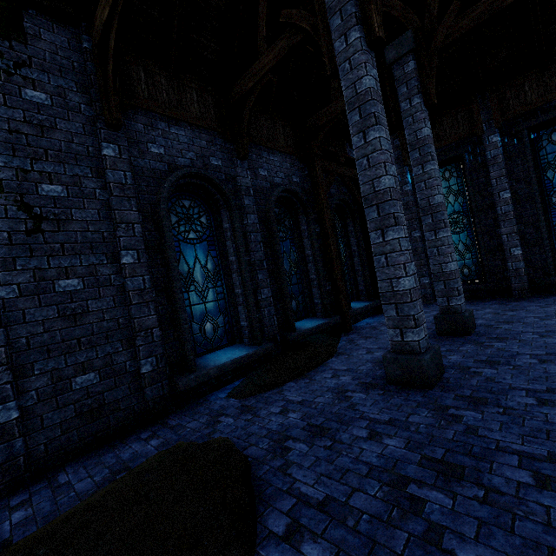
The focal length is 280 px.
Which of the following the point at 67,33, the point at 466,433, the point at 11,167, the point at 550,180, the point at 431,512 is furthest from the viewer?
the point at 550,180

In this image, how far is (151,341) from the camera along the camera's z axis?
5004 millimetres

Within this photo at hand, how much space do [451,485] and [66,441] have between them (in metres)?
4.90

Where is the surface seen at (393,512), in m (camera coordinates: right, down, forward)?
(0.95, 1.92, 2.27)

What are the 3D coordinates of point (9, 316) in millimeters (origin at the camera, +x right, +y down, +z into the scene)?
(-3672, 530, 3809)

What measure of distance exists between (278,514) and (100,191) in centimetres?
529

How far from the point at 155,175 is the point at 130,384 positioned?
12.9ft

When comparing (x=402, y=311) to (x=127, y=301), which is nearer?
(x=402, y=311)

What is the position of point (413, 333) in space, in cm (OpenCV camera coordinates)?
(213, 86, 435)

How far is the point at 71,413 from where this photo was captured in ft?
13.5

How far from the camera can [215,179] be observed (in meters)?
6.25

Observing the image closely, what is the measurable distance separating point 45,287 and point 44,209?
1.19m

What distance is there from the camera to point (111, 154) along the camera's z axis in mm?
4969

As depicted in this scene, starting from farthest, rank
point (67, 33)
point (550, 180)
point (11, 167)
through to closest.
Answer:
point (550, 180) > point (67, 33) > point (11, 167)

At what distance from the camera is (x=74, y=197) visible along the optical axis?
453cm

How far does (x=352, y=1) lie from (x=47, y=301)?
260 inches

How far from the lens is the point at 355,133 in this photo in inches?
182

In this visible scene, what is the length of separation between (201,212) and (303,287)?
13.1 ft

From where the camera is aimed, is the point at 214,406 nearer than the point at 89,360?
No

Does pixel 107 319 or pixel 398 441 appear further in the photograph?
pixel 107 319

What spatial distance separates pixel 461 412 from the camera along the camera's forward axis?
11.4ft

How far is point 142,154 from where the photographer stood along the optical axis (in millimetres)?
5441

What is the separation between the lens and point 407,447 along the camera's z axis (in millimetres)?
3016
